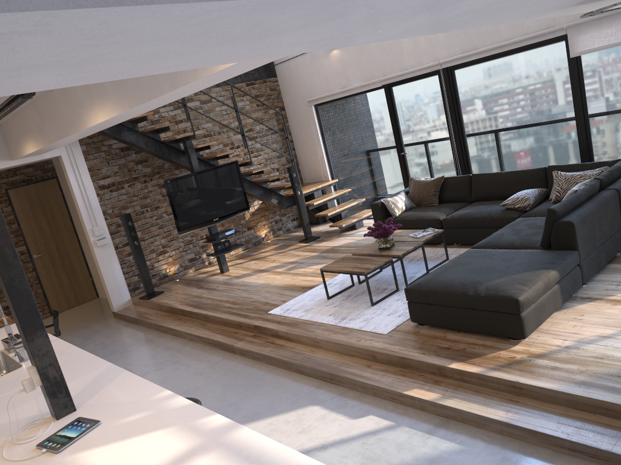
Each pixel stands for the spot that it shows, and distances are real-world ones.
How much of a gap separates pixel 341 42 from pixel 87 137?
6.45 m

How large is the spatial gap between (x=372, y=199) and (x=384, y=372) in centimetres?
511

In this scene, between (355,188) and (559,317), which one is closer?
(559,317)

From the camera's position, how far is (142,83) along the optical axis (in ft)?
12.2

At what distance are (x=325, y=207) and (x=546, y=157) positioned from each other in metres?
3.57

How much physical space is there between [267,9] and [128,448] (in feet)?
6.38

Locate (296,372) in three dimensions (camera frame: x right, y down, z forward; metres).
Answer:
(-0.12, 1.13, 4.60)

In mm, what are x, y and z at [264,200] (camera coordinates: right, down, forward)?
(-747, -656, 8662)

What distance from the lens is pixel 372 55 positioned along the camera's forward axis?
781 cm

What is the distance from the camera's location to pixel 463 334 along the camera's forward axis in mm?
4101

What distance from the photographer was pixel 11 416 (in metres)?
2.89

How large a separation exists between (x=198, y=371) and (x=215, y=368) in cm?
17

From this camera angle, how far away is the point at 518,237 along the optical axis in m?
4.86

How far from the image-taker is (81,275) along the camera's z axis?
29.4 ft

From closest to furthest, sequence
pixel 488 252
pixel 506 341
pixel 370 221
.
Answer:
pixel 506 341, pixel 488 252, pixel 370 221

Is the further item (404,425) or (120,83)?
(120,83)

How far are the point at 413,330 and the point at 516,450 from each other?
1.47 meters

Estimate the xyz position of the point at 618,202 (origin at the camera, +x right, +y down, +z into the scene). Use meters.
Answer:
(2.76, -0.34, 4.83)

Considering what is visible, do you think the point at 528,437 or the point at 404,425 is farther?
the point at 404,425

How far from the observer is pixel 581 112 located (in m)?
6.06

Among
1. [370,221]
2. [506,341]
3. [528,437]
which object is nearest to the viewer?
[528,437]

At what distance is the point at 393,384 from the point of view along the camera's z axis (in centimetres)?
383

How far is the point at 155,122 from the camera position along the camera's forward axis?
7.95 m
